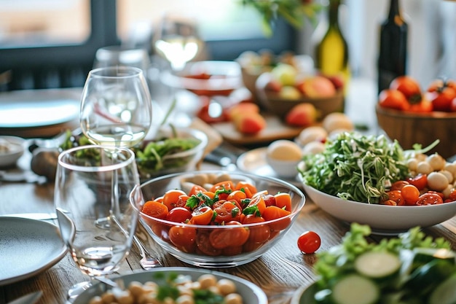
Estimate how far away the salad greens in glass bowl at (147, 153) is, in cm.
148.1
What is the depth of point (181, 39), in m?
2.289
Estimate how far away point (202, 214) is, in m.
1.026
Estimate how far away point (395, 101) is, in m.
1.676
